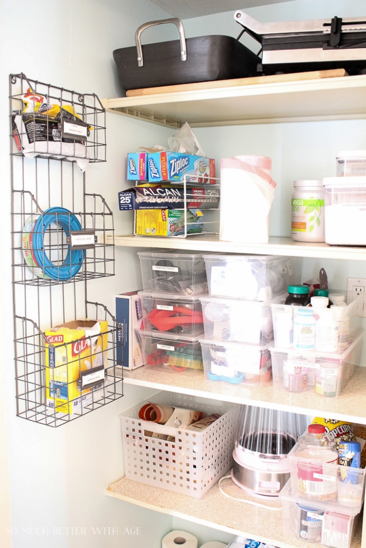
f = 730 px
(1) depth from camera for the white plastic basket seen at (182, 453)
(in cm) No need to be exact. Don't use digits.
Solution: One hundred ninety-four centimetres.
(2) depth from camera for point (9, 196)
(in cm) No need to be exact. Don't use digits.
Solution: One hundred sixty-one centimetres.
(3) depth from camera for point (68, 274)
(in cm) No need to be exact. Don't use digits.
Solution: One hundred seventy centimetres.
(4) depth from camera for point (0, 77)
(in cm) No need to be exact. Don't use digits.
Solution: One hundred fifty-seven centimetres.
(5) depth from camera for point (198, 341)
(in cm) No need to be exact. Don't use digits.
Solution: One hundred ninety centimetres.
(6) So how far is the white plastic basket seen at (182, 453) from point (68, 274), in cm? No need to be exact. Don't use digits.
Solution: Sixty centimetres.
